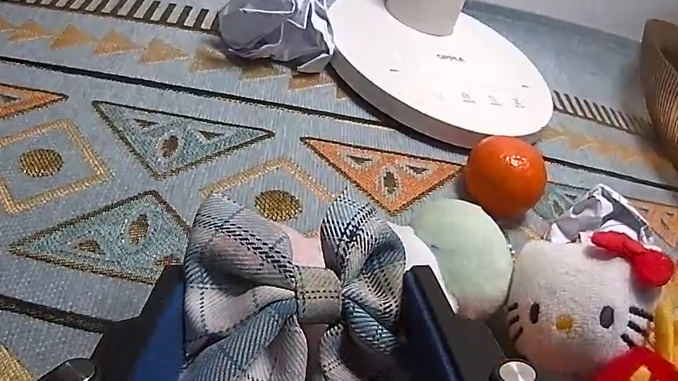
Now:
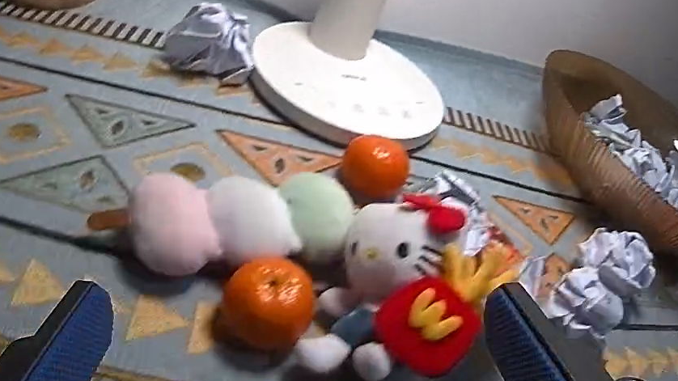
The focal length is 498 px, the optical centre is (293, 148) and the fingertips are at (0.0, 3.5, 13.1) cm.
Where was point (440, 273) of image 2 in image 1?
[650, 342]
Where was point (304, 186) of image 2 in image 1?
[453, 226]
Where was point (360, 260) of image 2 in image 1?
[545, 328]
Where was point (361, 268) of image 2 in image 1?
[547, 338]
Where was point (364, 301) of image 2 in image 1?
out of view
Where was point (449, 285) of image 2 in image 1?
[662, 356]
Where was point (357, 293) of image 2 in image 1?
[541, 369]
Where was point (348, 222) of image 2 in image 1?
[510, 269]
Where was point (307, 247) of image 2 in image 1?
[465, 308]
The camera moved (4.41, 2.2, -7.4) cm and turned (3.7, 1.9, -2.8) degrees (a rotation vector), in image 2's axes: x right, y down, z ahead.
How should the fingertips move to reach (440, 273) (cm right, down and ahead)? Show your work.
In image 1: (650, 342)
Lens distortion: too large to triangulate
Depth ≈ 19.0 cm
Right of the camera ≈ 5.9 cm
Down from the camera ≈ 5.0 cm
Offset = (right, down, depth) - fingertips = (5.9, 5.0, 19.0) - (0.0, 3.5, 13.1) = (5.9, 1.5, 5.9) cm
Is that point where the fingertips would close? no
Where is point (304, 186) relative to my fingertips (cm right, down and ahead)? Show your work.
In image 1: (453, 226)
Lens distortion: small
With the camera's turn undone = (453, 226) rotated by (-3.7, -1.9, 2.8) degrees = (432, 266)
Shift in x = 432 - 304 = 128 px
Pixels from centre = 432 - 293 = 139 px
Depth = (focal length · move right - pixels from centre · move ahead) / shift = (498 · 4.41 - 139 · (-7.4)) / 128 = (2196.18 - (-1028.6)) / 128 = 3224.78 / 128 = 25.2 cm
Right of the camera = (x - centre x) · depth / focal length = (304 - 293) · 25.2 / 498 = 0.6 cm
Down from the camera = (y - centre y) · depth / focal length = (186 - 148) · 25.2 / 498 = 1.9 cm
Offset = (right, down, depth) - fingertips = (0.6, 1.9, 25.2) - (0.0, 3.5, 13.1) = (0.6, -1.6, 12.1) cm
Is that point where the fingertips would close? no
